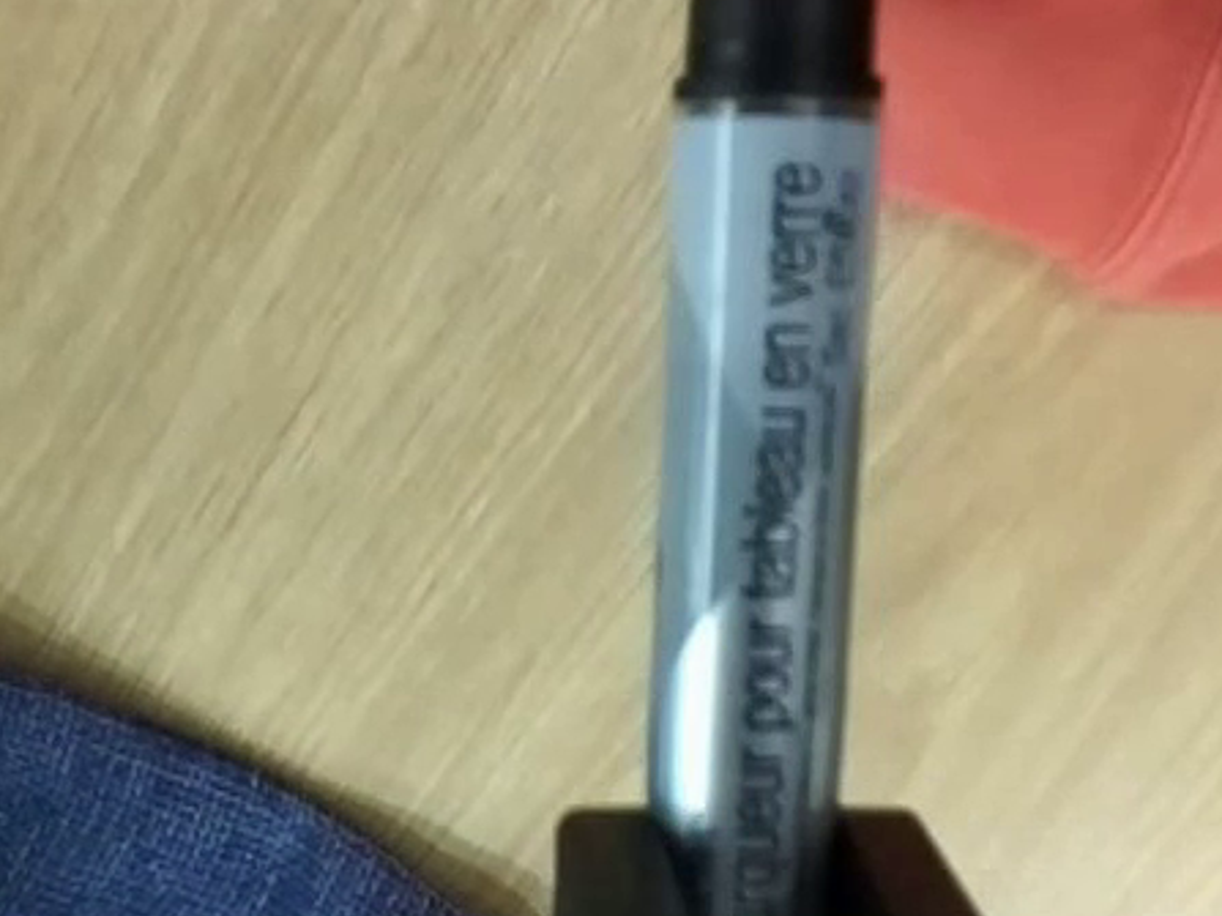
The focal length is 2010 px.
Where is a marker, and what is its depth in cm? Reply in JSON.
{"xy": [775, 105], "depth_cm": 14.8}
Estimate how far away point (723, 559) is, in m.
0.16
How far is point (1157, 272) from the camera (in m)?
0.36
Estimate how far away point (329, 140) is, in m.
0.38
